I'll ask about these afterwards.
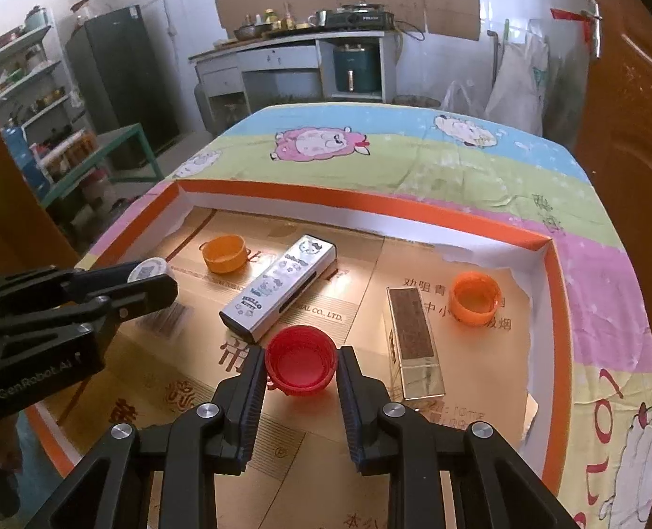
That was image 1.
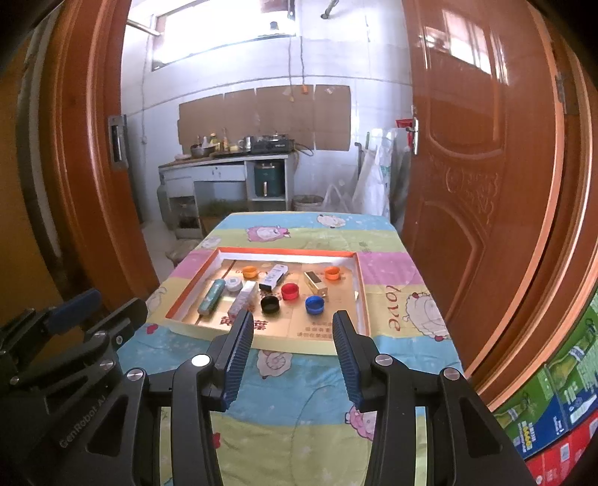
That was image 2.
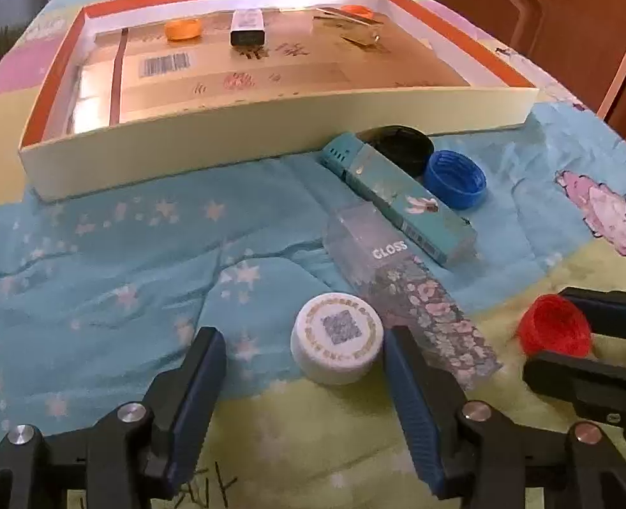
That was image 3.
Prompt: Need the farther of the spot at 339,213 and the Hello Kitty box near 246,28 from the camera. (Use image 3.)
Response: The Hello Kitty box near 246,28

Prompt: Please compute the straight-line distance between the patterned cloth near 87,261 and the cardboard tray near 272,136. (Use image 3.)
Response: 100 millimeters

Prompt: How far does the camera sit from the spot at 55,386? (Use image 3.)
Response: 106 millimeters

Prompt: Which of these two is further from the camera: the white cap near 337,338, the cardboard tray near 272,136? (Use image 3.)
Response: The cardboard tray

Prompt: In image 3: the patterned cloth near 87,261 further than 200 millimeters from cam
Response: No

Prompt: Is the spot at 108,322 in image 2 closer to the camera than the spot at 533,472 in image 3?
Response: No

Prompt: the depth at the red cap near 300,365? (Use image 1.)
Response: 116 millimeters

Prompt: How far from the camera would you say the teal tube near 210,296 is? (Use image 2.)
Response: 374 millimeters

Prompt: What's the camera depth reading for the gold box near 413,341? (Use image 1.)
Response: 121 millimeters

